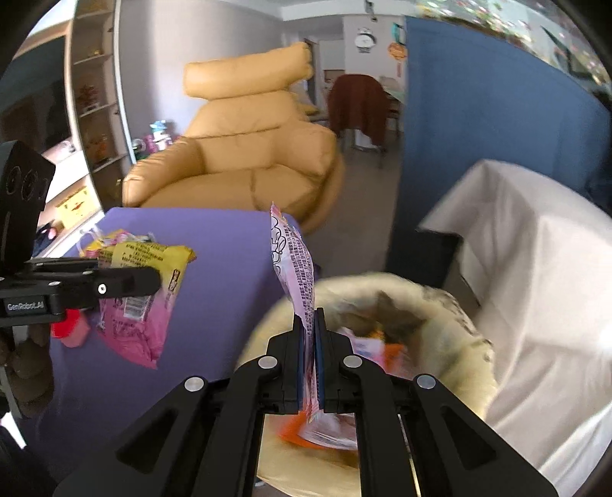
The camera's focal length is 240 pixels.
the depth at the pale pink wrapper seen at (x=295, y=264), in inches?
Its depth is about 4.6 inches.
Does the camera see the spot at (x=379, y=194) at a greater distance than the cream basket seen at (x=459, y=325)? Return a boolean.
True
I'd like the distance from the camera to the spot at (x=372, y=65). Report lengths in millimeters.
Around 2937 millimeters.
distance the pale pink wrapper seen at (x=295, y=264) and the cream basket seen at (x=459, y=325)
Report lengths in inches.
Around 7.3 inches.
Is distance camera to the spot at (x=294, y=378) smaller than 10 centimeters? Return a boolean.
True
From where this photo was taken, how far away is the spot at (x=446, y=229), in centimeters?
Somewhere near 42.6 centimeters.
